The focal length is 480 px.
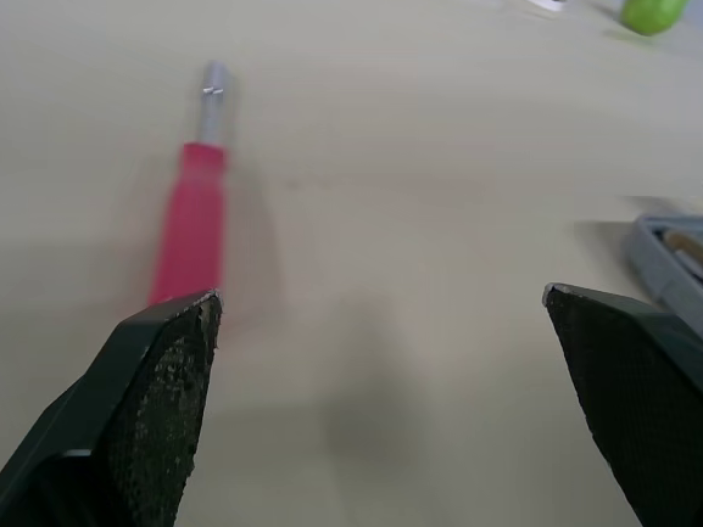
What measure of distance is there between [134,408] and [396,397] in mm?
101

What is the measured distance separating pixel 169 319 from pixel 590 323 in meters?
0.072

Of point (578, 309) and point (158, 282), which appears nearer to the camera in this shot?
point (578, 309)

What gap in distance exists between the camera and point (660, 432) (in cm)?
6.8

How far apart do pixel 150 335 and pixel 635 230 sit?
0.255 m

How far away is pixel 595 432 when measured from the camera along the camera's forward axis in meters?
0.086

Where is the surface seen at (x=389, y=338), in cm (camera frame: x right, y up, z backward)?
(1.3, -2.6, -16.6)

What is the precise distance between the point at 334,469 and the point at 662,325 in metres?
0.086

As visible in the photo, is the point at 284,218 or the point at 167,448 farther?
the point at 284,218

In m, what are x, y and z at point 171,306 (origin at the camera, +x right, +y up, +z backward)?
(-0.031, -0.007, -0.083)

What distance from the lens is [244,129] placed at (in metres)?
0.220

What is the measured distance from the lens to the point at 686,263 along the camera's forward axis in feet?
0.783

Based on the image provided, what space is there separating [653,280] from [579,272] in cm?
4.4

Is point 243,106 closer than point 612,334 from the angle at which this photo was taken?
No

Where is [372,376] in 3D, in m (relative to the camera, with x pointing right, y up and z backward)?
(0.007, -0.036, -0.154)

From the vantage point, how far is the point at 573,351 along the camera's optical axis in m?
0.094

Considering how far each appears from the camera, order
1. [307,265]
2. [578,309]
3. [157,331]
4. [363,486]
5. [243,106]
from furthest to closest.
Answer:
[243,106]
[307,265]
[363,486]
[578,309]
[157,331]

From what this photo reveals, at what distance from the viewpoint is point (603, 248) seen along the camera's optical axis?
24.8cm

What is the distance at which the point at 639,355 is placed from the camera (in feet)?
0.239

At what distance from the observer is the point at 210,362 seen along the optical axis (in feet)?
0.309

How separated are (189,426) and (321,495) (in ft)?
0.167

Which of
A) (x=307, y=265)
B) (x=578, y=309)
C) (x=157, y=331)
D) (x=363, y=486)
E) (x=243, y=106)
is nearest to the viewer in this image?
(x=157, y=331)

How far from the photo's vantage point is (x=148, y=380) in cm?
6.4
